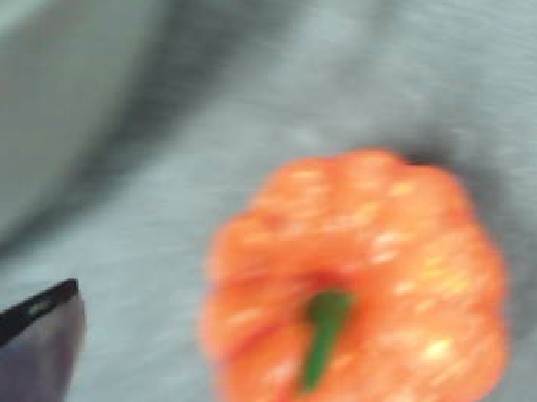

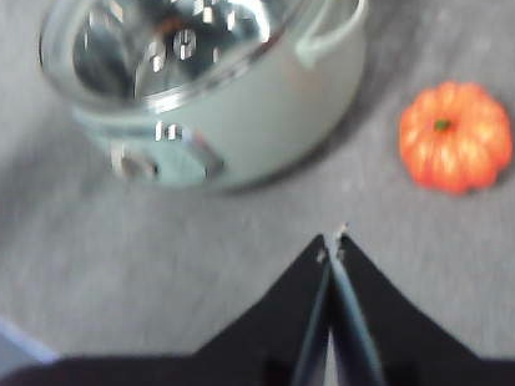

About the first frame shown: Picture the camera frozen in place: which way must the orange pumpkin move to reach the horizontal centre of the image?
Left
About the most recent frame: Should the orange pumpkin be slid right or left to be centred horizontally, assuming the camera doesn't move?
Left
